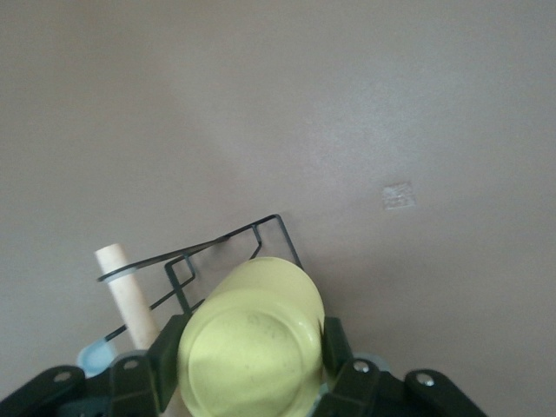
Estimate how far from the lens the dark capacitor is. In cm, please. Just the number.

not in frame

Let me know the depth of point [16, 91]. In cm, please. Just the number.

39.1

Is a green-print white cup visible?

no

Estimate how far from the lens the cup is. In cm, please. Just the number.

12.8

